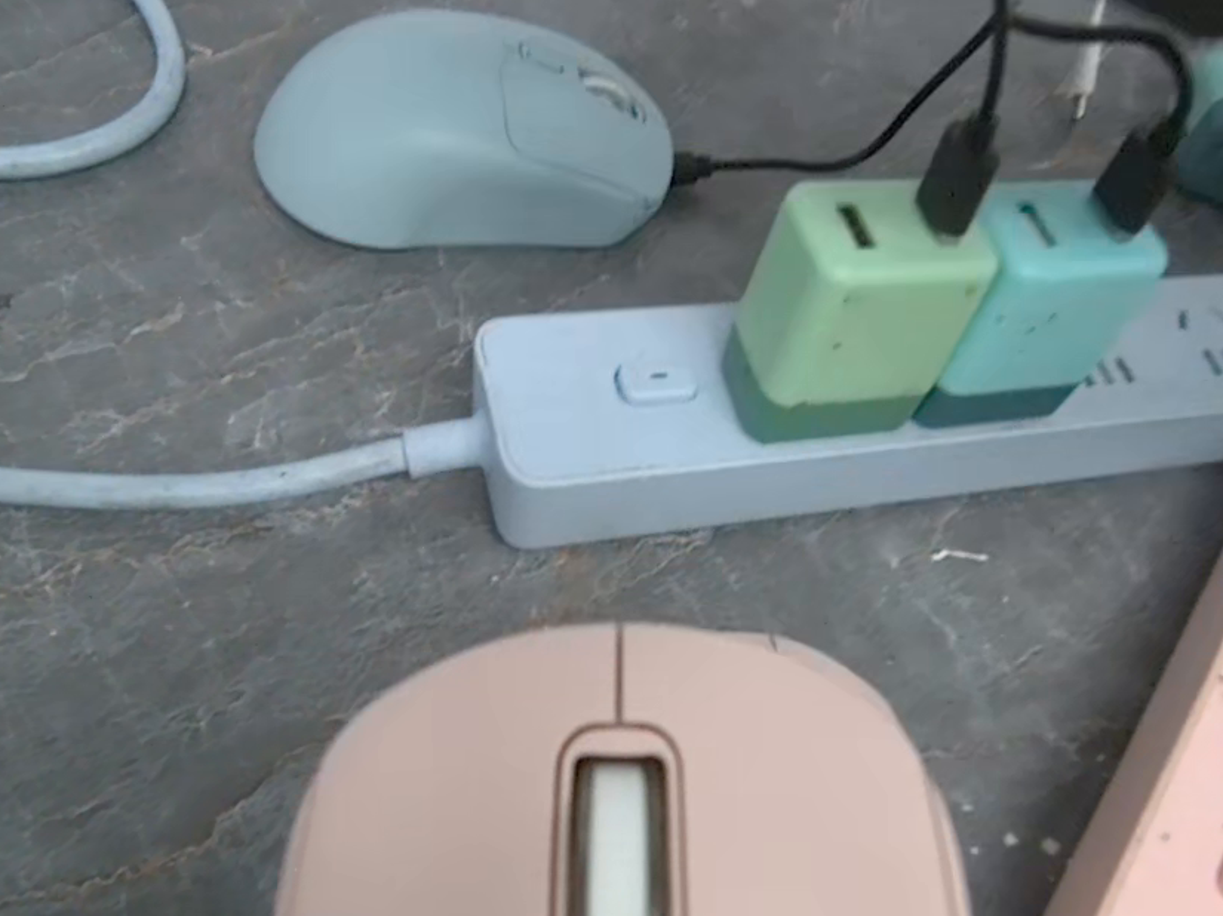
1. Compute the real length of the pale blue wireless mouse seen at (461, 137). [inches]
4.3
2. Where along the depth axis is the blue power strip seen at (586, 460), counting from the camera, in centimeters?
21.1
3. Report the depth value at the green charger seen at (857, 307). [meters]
0.189
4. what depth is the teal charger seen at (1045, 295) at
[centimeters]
20.0
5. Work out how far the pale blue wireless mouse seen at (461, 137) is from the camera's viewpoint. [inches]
9.6
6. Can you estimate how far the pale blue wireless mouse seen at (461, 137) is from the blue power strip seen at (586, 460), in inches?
3.6
